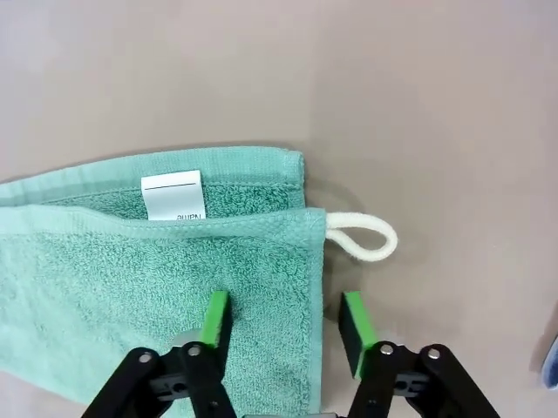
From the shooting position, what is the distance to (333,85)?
0.403 feet

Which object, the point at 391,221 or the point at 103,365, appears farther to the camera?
the point at 103,365

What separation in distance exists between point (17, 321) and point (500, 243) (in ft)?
1.112

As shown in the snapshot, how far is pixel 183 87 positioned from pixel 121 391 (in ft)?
0.399

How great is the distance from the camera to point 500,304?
143 millimetres

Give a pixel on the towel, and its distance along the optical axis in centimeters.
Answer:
(157,261), 14.8 centimeters

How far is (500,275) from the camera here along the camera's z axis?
0.452ft

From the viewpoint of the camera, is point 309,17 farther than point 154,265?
No

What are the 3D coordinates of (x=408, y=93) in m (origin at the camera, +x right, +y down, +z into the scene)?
(0.054, -0.050, 0.120)

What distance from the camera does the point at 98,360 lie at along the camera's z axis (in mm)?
175

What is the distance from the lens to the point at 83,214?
0.473ft

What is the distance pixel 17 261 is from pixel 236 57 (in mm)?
199

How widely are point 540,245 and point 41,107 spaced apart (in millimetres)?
291

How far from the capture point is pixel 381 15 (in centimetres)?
11.1

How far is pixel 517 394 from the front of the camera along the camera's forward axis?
0.163 meters

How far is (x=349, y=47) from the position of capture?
0.117m

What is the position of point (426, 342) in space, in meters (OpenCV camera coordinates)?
(0.082, 0.073, 0.155)

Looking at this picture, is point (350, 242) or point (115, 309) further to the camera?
point (115, 309)
